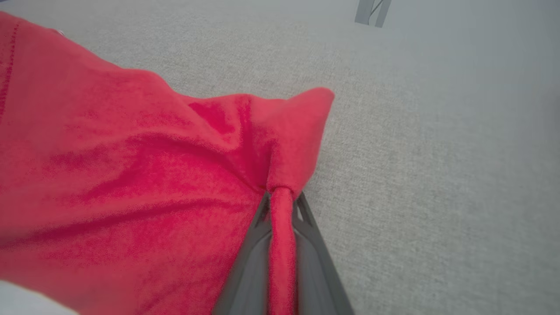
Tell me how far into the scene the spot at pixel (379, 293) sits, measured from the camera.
3.7 inches

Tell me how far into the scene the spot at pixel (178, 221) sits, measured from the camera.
3.9 inches

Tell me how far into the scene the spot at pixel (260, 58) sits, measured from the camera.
8.1 inches

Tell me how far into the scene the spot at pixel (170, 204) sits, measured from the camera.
4.0 inches

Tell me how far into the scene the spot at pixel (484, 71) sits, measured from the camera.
8.8 inches

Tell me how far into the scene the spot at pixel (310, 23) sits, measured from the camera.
10.7 inches

